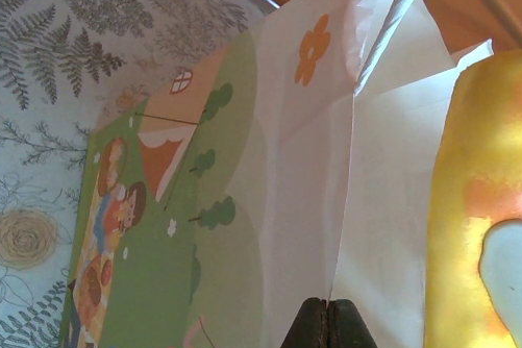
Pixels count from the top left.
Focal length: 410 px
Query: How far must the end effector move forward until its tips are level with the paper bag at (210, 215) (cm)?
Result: About 7.8 centimetres along the axis.
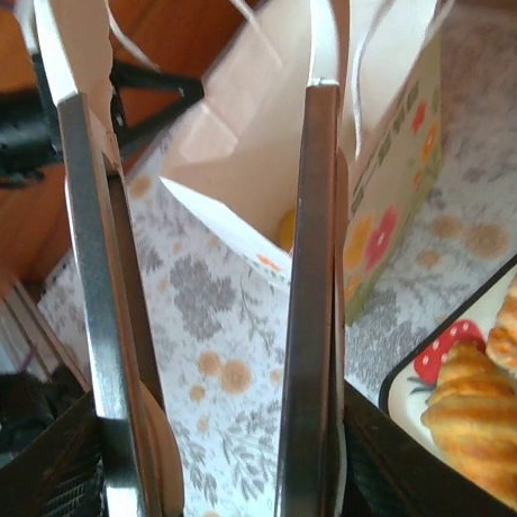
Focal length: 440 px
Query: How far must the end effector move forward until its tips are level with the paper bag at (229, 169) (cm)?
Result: About 26.5 centimetres along the axis.
